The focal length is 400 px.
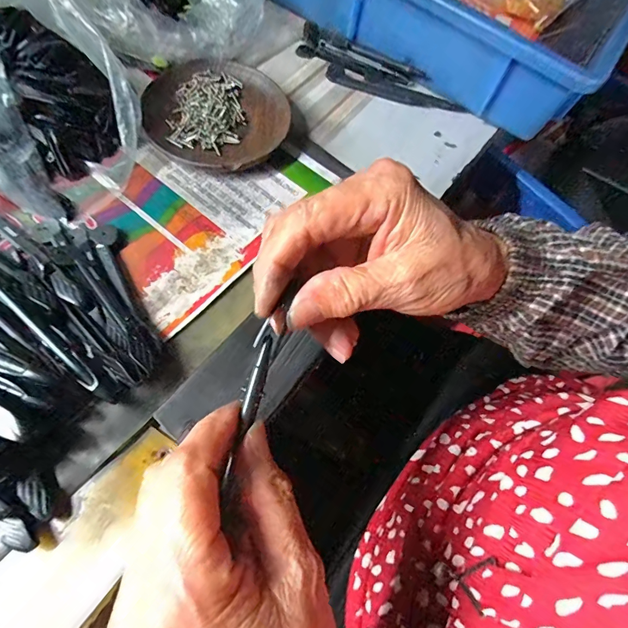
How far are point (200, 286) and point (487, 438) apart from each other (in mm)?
229

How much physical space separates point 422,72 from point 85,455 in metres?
0.41

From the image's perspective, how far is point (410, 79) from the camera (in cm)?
38.6

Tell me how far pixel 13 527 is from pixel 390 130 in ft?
1.25

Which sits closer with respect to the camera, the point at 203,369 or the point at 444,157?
the point at 203,369

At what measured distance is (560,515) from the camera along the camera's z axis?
0.645ft

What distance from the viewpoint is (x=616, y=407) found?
0.22m

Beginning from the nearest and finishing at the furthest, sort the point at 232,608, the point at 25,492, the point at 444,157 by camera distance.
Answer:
the point at 232,608
the point at 25,492
the point at 444,157

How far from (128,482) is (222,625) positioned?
0.12 m

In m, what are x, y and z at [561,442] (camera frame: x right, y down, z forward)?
(0.141, 0.073, 0.225)

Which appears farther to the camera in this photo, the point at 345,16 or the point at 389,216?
the point at 345,16

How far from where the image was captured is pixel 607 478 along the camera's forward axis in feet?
0.63

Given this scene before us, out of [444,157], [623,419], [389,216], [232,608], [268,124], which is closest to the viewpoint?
[232,608]

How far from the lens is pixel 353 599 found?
0.31 metres

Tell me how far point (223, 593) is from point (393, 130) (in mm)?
360

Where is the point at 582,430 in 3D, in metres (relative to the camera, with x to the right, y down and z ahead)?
(0.149, 0.065, 0.221)

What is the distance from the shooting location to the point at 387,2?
0.35 meters

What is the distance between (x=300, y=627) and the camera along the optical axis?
0.13 metres

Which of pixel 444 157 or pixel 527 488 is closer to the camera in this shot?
pixel 527 488

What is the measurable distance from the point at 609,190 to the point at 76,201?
61.8 cm

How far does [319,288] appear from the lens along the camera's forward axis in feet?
0.55

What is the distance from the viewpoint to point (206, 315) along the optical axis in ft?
0.84

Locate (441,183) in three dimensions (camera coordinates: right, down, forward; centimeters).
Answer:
(11.1, -11.4, 34.6)
